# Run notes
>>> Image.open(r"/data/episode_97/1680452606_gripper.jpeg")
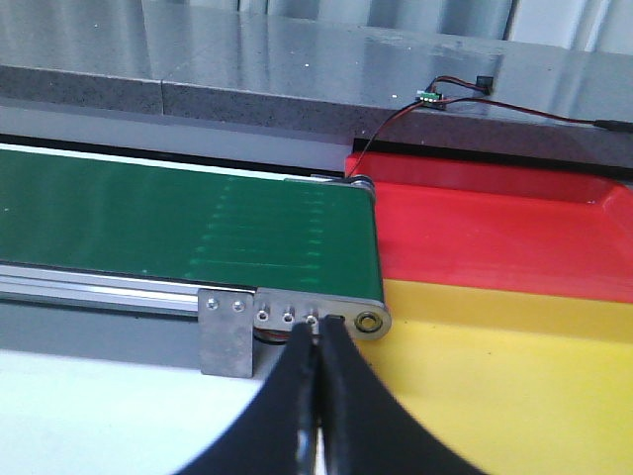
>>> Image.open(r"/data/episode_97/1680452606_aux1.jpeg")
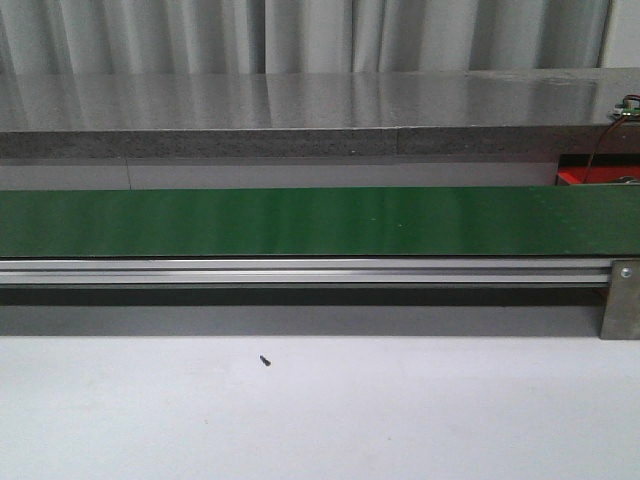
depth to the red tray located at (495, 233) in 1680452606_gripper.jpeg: 50.9 centimetres
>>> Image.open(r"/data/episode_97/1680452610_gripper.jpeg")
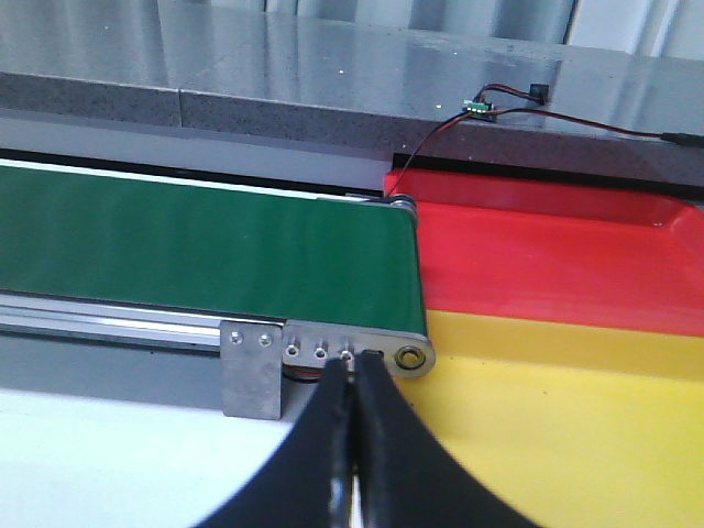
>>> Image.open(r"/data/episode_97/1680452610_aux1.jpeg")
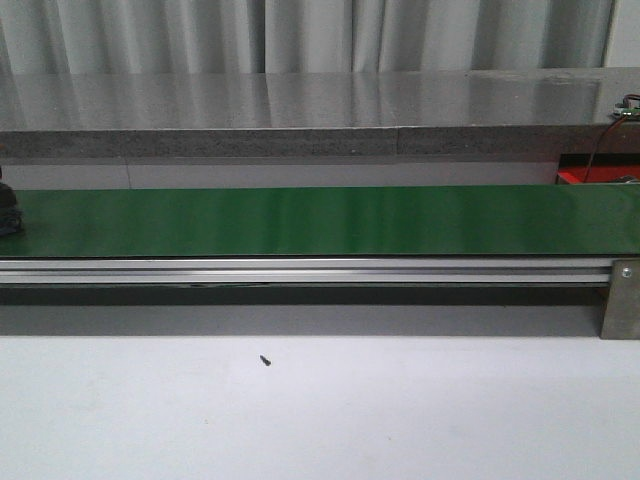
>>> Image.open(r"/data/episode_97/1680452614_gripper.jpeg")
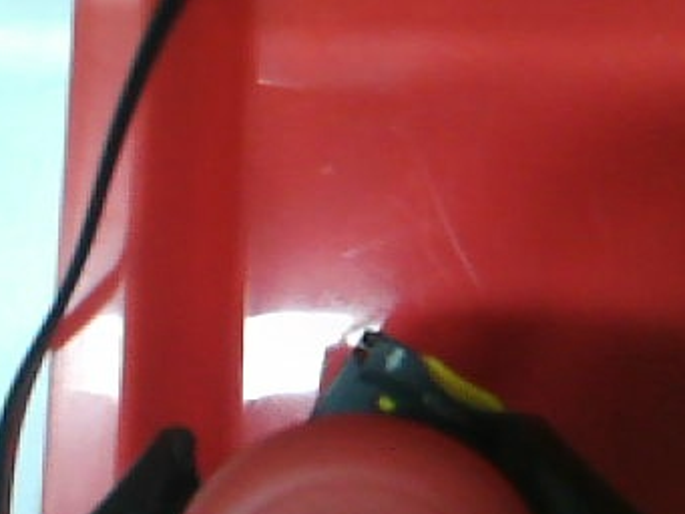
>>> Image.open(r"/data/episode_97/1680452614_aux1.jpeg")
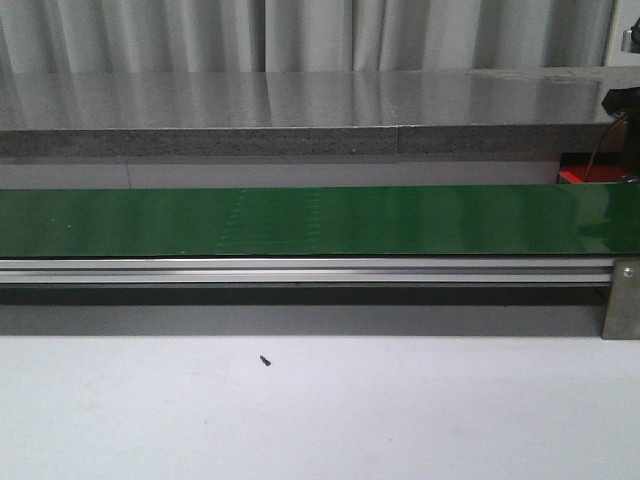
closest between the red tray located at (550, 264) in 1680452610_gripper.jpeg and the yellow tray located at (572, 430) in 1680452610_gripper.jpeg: the yellow tray
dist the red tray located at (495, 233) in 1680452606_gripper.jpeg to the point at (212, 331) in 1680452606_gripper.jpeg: 33.2 centimetres
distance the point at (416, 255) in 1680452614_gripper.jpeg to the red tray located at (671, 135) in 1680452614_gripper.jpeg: 5.1 centimetres
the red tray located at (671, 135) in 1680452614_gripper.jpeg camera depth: 17.9 centimetres
